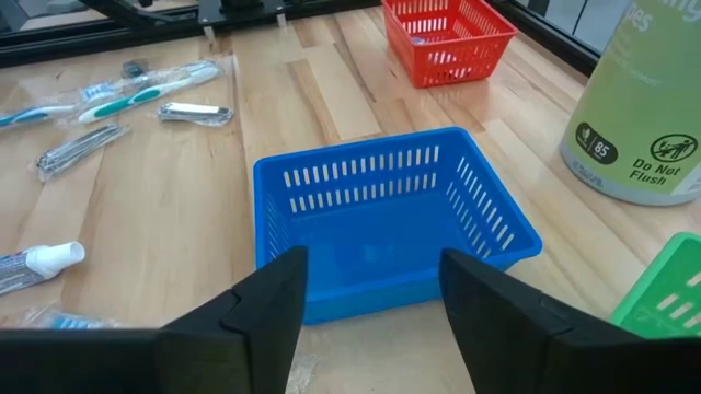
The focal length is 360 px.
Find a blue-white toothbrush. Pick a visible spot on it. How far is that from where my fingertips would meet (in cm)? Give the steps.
Where the fingertips would meet: pixel (382, 259), depth ≈ 10.9 cm
Blue-white toothbrush: pixel (203, 70), depth ≈ 43.9 cm
Forward = object depth − fingertip depth = 43.9 − 10.9 = 33.0 cm
Right of the fingertips ≈ -18.9 cm
Down from the fingertips ≈ -17.8 cm
Straight-line distance = √(forward² + right² + down²) = √(33.0² + (-18.9)² + (-17.8)²) = 42.0 cm
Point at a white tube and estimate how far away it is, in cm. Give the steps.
Location: (33, 266)
Edge pixels: (34, 246), (44, 280)
Span in the image = √((44 − 34)² + (280 − 246)²) = 35 px
True span ≈ 2.5 cm
Distance from the camera = focal length × true span / span in the image = 360 × 2.5 / 35 = 25.7 cm
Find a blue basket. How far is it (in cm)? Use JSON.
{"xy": [383, 200], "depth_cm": 28.7}
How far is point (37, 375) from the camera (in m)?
0.035
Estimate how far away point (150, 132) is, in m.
0.370
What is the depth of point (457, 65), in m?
0.379
